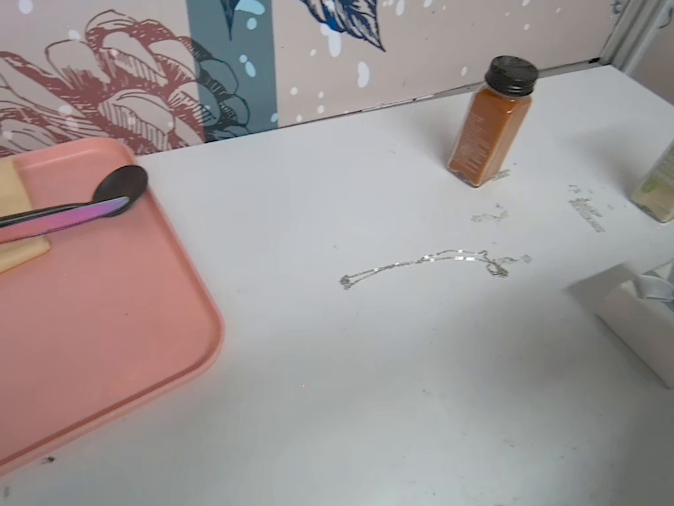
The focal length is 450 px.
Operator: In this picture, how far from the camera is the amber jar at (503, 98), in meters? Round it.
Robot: 0.39 m
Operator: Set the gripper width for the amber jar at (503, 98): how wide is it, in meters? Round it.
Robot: 0.05 m
